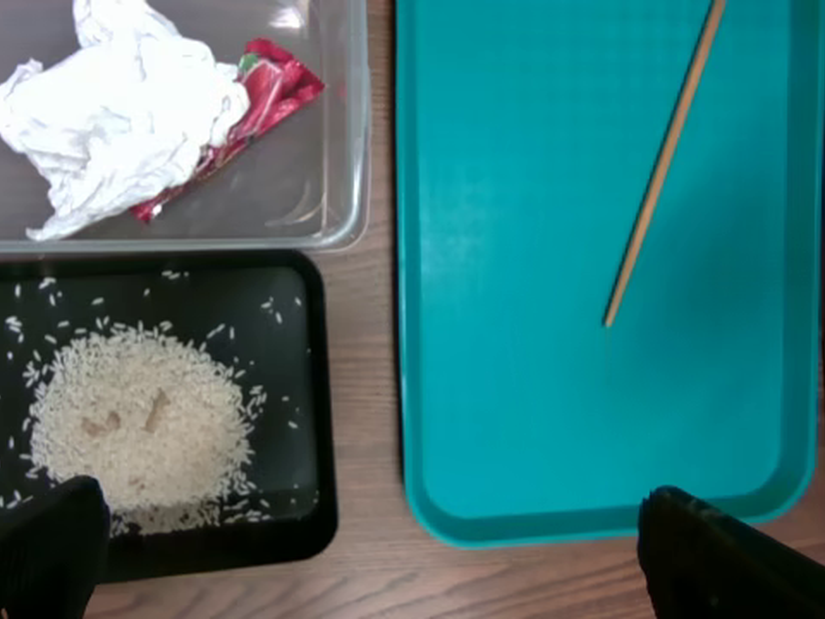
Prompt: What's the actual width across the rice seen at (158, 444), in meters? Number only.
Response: 0.133

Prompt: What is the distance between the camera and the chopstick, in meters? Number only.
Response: 0.385

